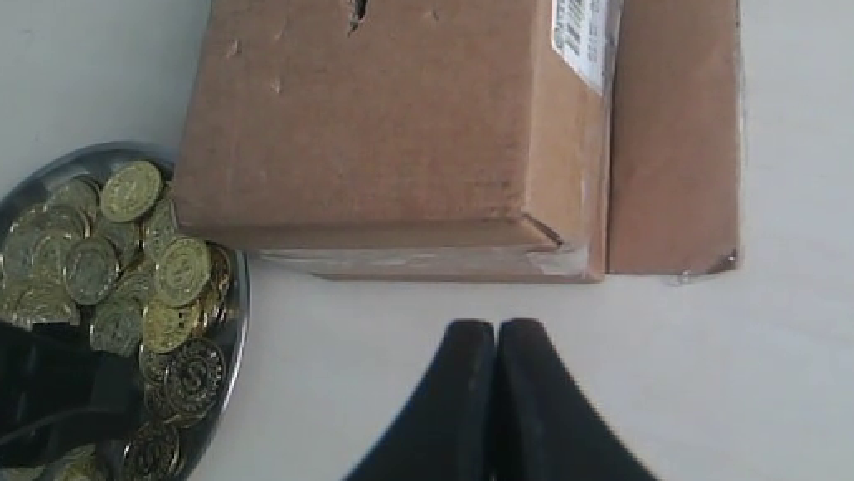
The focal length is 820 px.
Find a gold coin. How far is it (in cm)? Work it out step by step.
Pixel: (131, 193)
Endpoints: (106, 217), (155, 168)
Size in the image = sqrt((155 - 106)^2 + (217 - 168)^2) = 69 px
Actual size: about 3.4 cm
Distance = focal length * actual size / size in the image = 820 * 3.4 / 69 = 40.4 cm
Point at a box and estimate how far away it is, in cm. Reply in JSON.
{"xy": [403, 90], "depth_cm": 26.5}
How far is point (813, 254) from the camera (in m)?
0.304
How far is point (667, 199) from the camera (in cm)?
32.8
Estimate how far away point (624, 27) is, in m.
0.361
